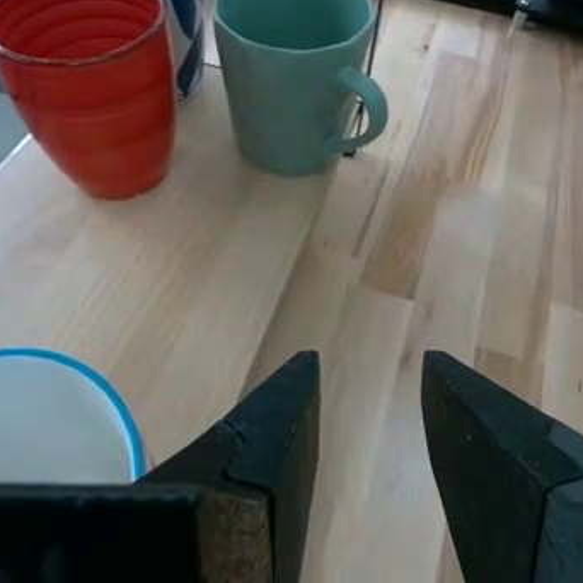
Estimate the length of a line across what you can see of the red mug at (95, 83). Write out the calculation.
Real span ≈ 7.8 cm
Edges: (8, 94), (172, 74)
Span in the image = √((172 - 8)² + (94 - 74)²) = 165 px
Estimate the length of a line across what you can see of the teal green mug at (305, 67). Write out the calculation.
Real span ≈ 7.9 cm
Edges: (223, 79), (363, 60)
Span in the image = √((363 - 223)² + (79 - 60)²) = 141 px
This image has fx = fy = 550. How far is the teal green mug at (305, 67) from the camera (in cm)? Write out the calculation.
Distance from the camera = focal length · real span / span in the image = 550 · 7.9 / 141 = 30.8 cm
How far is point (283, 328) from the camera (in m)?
0.345
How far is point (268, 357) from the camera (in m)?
0.333
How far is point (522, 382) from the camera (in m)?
0.335
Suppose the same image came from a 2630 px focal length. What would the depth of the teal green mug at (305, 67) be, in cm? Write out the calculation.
Distance from the camera = focal length · real span / span in the image = 2630 · 7.9 / 141 = 147.4 cm
